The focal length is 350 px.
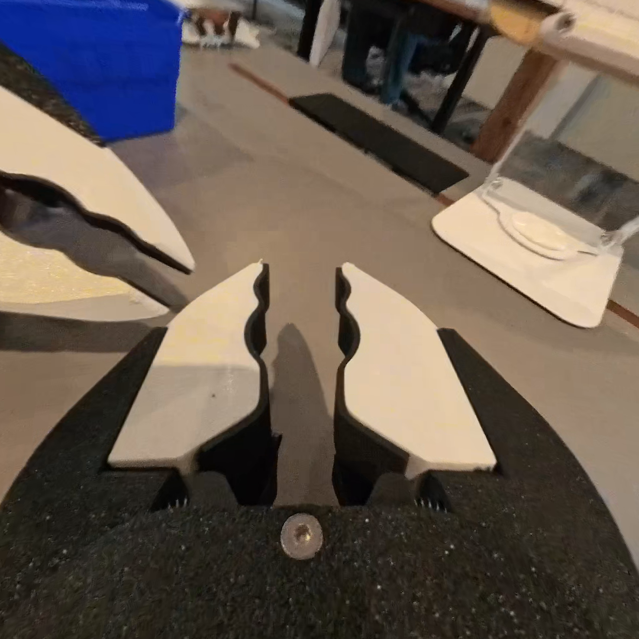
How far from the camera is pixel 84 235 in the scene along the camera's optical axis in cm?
22.6

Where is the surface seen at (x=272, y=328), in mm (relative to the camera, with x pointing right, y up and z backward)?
(-31, -5, -222)

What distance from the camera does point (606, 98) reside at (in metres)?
2.75

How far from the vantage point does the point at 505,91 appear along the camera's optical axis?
2.01 meters

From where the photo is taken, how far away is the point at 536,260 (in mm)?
353

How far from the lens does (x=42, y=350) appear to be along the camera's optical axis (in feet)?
0.57

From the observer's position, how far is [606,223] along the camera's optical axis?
220.4 centimetres

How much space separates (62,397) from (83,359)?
2.2 cm

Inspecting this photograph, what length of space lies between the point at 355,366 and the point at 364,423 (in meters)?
0.02

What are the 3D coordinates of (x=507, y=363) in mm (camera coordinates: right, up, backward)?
(133, -30, -259)

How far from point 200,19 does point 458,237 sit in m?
0.52

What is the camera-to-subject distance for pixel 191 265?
14.6 centimetres

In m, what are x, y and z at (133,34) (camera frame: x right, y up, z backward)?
(-0.143, 0.219, -0.246)

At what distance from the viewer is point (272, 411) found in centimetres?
18.9

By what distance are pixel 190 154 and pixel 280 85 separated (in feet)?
0.87

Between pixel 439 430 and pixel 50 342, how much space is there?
198mm

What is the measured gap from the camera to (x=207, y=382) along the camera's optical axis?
0.08 m
